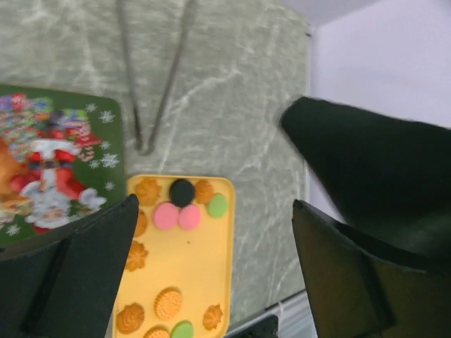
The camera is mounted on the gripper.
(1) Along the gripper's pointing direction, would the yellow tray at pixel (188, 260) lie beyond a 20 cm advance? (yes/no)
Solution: No
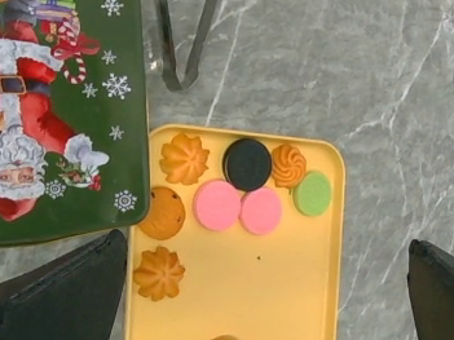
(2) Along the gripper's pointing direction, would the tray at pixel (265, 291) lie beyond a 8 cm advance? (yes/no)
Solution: Yes
